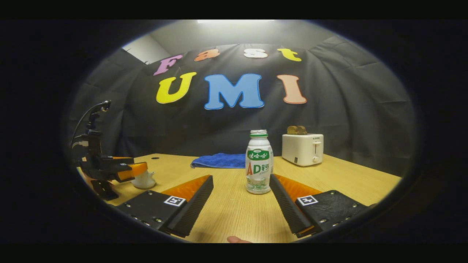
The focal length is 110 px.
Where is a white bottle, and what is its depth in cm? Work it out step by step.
Position in the image: (259, 153)
Edge pixels: (245, 162), (273, 162)
Size in the image = 273 − 245 = 28 px
Actual size ≈ 6.2 cm
Depth = focal length × actual size / size in the image = 110 × 6.2 / 28 = 24.4 cm
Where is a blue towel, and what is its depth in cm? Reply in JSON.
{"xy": [221, 160], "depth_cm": 49.3}
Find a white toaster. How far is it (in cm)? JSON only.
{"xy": [302, 146], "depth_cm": 39.0}
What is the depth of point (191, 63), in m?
0.582
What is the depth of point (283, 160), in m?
0.522
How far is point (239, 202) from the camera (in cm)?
20.9
